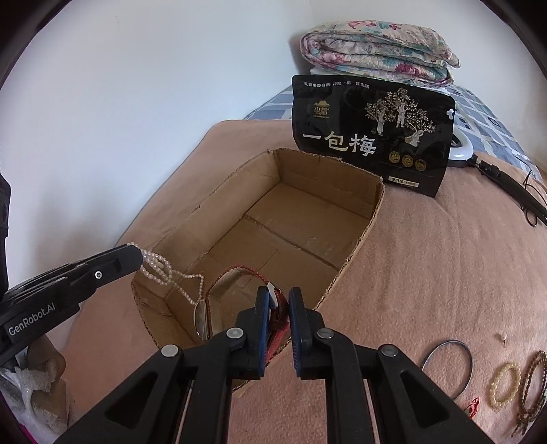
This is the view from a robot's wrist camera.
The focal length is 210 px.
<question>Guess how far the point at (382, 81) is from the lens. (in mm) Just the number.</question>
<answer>184</answer>
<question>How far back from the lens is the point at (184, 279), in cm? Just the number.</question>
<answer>24.8</answer>
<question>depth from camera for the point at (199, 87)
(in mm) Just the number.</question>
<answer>416</answer>
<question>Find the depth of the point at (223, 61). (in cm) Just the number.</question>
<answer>44.1</answer>
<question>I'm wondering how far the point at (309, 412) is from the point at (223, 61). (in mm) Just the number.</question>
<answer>758</answer>
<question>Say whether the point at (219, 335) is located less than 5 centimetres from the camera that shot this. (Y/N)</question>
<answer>N</answer>
